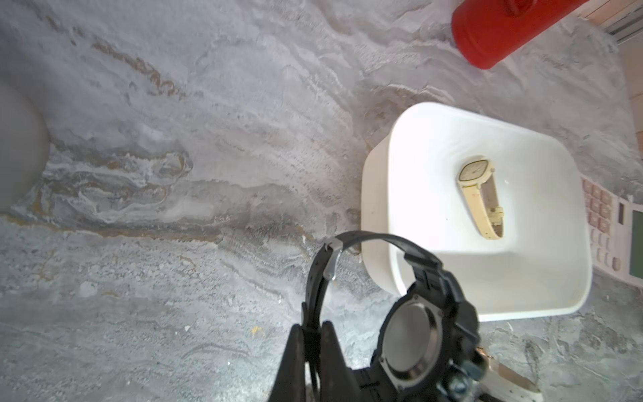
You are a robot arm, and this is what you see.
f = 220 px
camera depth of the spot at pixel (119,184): 167 millimeters
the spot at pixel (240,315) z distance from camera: 182 millimeters
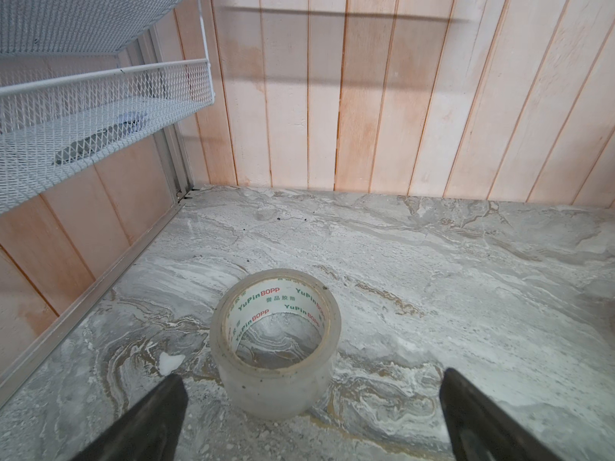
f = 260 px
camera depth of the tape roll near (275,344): 225 millimeters
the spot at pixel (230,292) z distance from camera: 208 millimeters
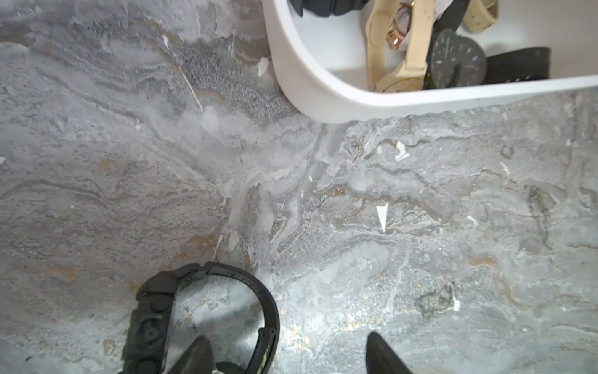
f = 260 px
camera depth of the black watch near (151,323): 107 millimeters
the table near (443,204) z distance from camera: 207 millimeters
